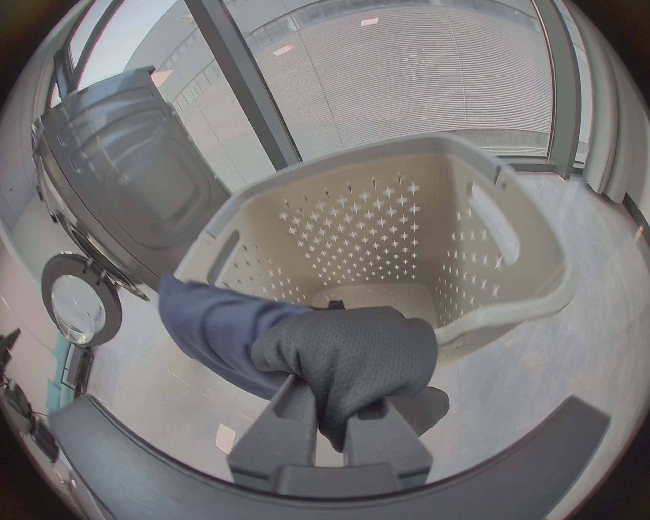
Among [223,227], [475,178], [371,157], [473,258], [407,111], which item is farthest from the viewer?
[407,111]

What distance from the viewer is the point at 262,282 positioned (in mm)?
342

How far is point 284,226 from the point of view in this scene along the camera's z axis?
0.357 m

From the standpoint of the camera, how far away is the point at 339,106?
609mm

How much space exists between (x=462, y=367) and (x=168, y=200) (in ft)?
2.610

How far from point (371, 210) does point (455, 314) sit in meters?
0.234

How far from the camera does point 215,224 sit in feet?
0.847

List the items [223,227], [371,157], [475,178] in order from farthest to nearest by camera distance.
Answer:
1. [223,227]
2. [371,157]
3. [475,178]

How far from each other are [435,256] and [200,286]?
1.280ft

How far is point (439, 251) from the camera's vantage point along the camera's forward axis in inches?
11.73

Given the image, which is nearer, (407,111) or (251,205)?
(251,205)

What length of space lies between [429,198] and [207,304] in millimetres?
325

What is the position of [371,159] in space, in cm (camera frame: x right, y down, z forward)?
(6.7, -14.7, 23.3)

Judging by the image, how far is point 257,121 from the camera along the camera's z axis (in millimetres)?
556

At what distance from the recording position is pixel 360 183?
26.6 cm

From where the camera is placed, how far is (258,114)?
53.5 cm

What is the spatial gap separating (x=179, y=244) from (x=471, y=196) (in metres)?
0.597

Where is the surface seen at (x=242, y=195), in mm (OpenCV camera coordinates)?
(-153, -118, 296)

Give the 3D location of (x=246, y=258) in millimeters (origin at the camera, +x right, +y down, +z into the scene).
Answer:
(-147, -1, 310)

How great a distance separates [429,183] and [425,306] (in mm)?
297

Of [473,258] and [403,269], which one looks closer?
[473,258]

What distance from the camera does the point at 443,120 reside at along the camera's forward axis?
571 mm

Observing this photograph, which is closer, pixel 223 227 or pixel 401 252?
pixel 223 227
